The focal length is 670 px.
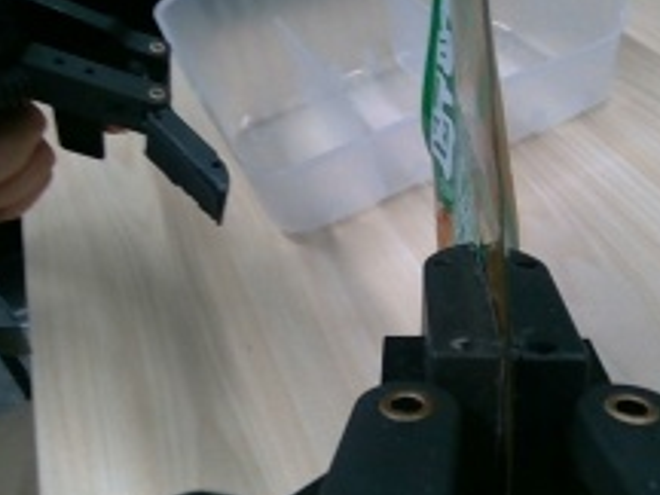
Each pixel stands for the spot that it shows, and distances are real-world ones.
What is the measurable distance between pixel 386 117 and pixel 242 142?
0.093m

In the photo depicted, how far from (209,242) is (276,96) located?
121 mm

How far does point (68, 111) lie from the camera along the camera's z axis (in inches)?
10.17

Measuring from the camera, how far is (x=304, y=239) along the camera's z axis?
0.360 metres

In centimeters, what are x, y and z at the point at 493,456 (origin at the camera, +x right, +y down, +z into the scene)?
(1.9, 2.5, 7.7)

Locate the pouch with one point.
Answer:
(469, 111)

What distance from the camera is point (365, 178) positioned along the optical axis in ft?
1.121

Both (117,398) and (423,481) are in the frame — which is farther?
(117,398)

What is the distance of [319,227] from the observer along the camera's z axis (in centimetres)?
35.7

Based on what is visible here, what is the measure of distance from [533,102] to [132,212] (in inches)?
9.49

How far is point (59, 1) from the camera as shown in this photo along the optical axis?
250 millimetres

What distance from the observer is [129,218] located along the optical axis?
0.407 metres

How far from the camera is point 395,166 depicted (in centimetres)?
34.5

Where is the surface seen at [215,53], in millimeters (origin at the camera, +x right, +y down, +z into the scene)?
(-68, -117, 412)

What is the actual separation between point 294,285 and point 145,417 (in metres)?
0.091

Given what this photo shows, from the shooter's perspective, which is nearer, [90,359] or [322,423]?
[322,423]

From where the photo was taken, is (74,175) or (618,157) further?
(74,175)

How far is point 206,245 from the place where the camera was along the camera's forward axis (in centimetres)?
37.4
